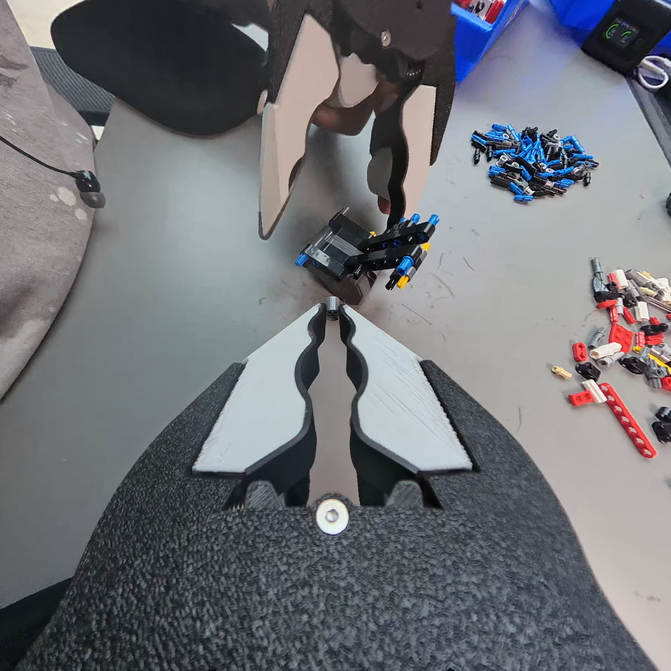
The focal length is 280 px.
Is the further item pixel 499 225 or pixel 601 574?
pixel 499 225

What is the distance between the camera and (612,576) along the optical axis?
171 mm

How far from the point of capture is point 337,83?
0.485 feet

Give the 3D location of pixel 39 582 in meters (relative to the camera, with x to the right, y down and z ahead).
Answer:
(-0.139, 0.116, 0.133)

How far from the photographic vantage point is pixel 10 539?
0.136 metres

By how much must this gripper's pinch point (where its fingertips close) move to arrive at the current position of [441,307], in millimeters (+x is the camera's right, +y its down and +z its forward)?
(82, -7, 65)

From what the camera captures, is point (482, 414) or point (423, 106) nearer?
point (482, 414)

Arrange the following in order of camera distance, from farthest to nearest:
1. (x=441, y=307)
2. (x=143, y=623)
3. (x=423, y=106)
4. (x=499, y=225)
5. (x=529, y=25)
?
(x=529, y=25)
(x=499, y=225)
(x=441, y=307)
(x=423, y=106)
(x=143, y=623)

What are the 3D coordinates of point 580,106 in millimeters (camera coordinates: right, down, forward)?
(296, -277, 340)

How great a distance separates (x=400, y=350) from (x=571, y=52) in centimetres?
56.1

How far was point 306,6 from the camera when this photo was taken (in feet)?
0.427

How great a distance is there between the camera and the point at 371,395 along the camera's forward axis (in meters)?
0.083

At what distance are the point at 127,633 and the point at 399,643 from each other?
0.123ft

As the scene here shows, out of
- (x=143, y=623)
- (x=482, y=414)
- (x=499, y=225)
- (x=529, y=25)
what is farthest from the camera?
(x=529, y=25)

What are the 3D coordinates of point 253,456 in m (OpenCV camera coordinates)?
(-0.019, 0.028, 0.066)

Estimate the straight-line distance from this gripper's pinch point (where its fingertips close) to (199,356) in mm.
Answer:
94

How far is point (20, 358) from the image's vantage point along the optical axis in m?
0.157

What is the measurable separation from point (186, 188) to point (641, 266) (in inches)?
16.05

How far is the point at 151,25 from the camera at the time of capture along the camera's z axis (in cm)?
24.2

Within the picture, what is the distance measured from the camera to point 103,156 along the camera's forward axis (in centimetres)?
21.5

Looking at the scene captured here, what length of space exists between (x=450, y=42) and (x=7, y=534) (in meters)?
0.349

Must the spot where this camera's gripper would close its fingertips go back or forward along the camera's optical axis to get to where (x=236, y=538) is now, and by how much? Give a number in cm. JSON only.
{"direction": "back", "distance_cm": 10.4}

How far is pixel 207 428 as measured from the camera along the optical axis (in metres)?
0.073

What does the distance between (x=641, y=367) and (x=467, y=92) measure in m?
0.323

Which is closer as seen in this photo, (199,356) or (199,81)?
(199,356)

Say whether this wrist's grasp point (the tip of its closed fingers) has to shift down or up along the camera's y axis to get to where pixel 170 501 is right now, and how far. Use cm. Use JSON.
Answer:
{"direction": "down", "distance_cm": 4.8}

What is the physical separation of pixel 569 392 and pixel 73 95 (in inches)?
21.49
